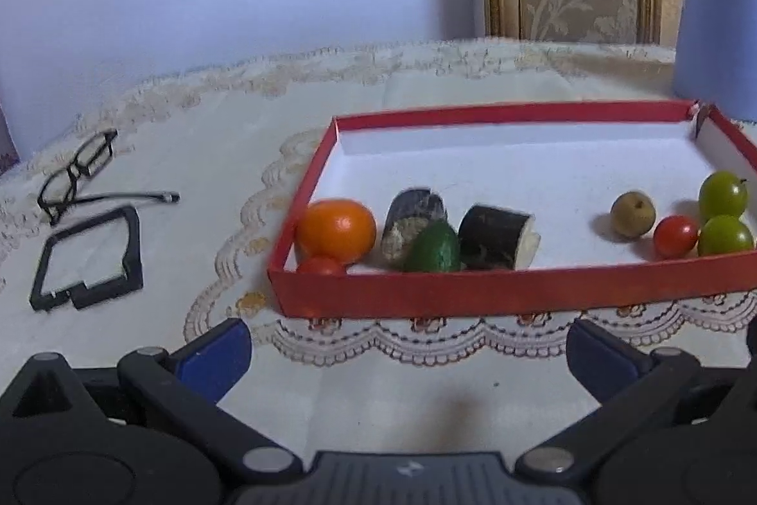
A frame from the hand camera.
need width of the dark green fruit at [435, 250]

approximately 2.3 cm

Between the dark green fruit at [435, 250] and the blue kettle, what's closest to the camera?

the dark green fruit

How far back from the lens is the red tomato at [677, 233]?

approximately 23.7 cm

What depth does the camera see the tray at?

approximately 34.9 cm

